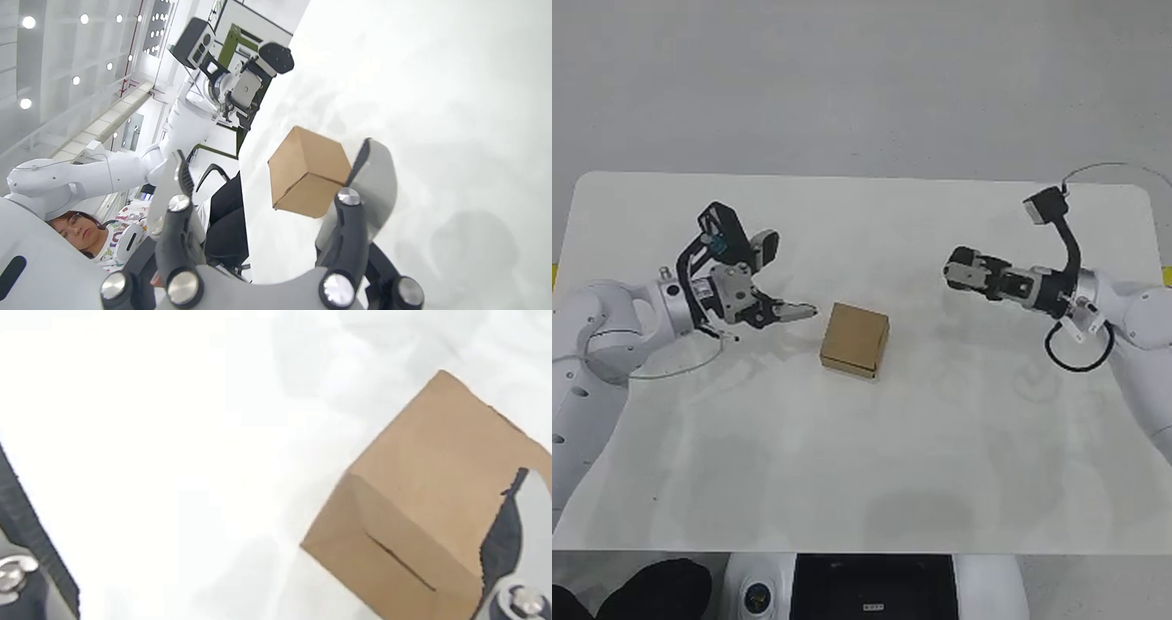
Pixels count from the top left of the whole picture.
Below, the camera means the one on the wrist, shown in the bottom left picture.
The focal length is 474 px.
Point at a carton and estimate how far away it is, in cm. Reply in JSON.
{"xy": [452, 523], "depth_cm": 17.5}
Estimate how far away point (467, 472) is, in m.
0.188
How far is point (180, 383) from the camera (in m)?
0.286
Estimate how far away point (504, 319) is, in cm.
38.3
